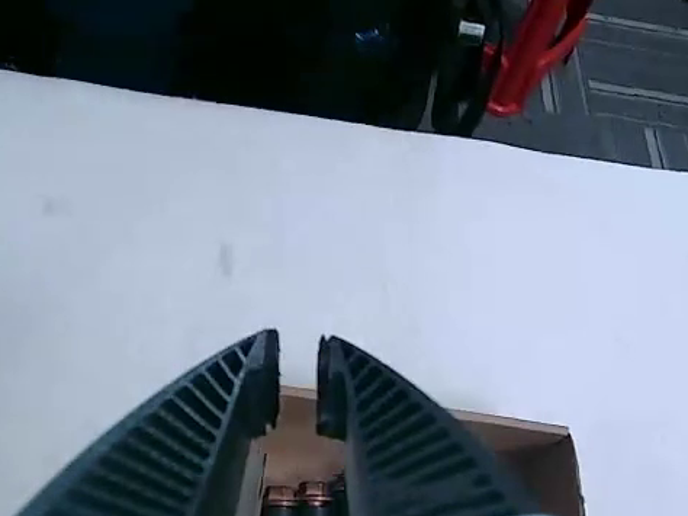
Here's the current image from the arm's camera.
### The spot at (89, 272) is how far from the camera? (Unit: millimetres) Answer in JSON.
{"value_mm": 377}

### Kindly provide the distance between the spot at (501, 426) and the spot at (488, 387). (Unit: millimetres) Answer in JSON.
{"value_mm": 52}

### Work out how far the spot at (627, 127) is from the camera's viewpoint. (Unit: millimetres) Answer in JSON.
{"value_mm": 1420}

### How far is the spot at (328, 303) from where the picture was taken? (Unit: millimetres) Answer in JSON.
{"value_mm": 387}

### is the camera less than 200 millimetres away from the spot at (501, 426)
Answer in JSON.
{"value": false}

